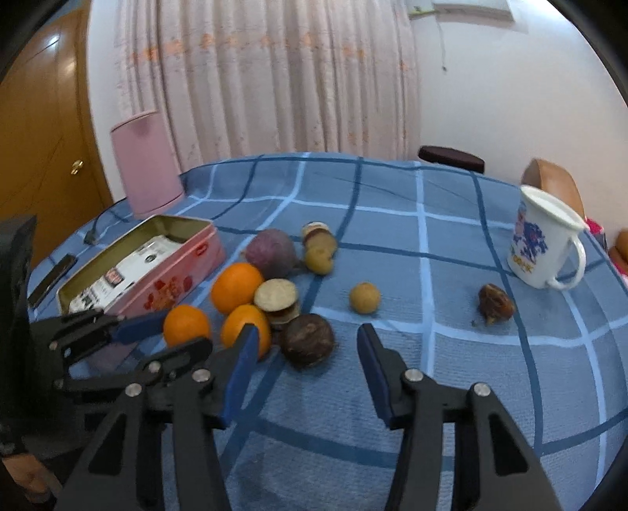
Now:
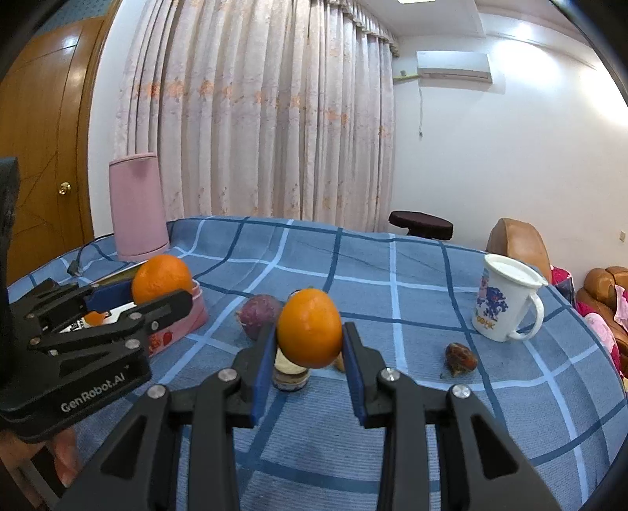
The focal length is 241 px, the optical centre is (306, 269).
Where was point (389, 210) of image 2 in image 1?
[419, 145]
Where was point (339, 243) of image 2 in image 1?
[360, 173]
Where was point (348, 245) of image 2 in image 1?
[370, 174]
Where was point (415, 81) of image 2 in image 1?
[432, 16]
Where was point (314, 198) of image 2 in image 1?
[338, 134]
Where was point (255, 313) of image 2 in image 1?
[259, 250]
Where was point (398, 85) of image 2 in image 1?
[414, 20]
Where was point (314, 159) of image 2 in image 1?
[334, 96]
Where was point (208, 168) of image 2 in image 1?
[222, 117]
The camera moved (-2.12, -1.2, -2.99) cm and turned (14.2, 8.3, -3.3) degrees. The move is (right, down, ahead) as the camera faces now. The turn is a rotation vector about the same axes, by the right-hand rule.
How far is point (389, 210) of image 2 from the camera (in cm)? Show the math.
In image 1: (419, 145)
Lens distortion: too large to triangulate
Depth ≈ 252.3 cm
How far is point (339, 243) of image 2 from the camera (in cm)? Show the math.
In image 1: (360, 173)
Lens distortion: too large to triangulate
Depth ≈ 44.6 cm
